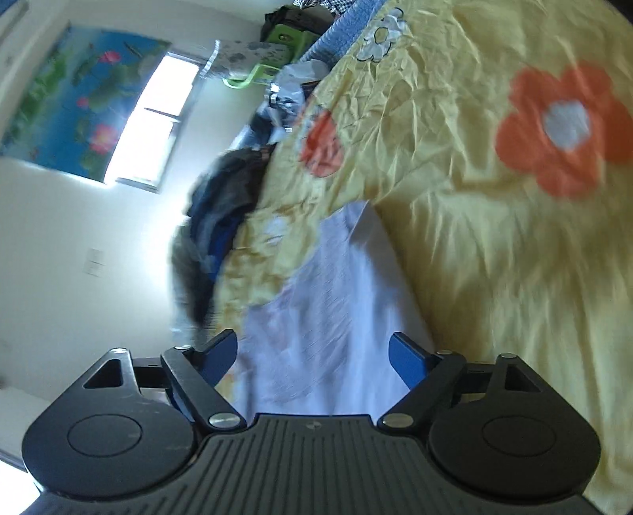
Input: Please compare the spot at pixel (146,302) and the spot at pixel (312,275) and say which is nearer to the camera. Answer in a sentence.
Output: Pretty sure it's the spot at pixel (312,275).
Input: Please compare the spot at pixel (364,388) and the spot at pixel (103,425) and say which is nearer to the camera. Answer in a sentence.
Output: Pretty sure it's the spot at pixel (103,425).
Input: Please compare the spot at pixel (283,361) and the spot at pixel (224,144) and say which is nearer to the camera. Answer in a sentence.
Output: Pretty sure it's the spot at pixel (283,361).
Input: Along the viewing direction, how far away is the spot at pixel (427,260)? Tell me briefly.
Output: Roughly 175 mm.
